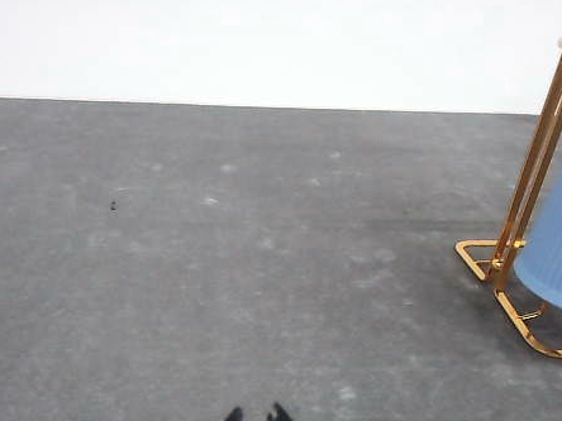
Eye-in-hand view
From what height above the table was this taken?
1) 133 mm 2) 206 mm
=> 2) 206 mm
